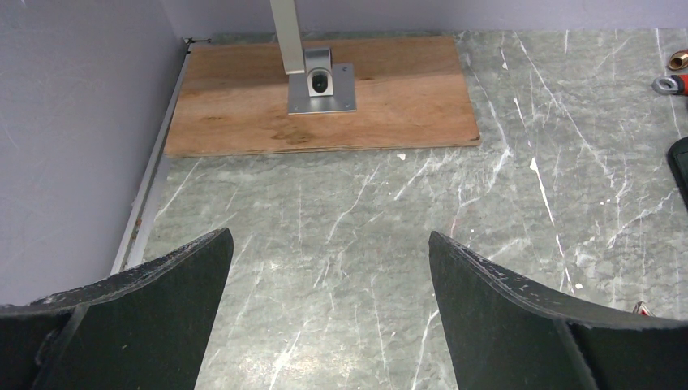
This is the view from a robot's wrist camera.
Judging by eye, pixel x=250, y=330 is 0.379 m from the camera.
From the viewpoint of this photo, pixel x=595, y=18 is 0.588 m away.
Compared with pixel x=643, y=101, pixel x=223, y=24 is farther from the lens by 0.098 m.
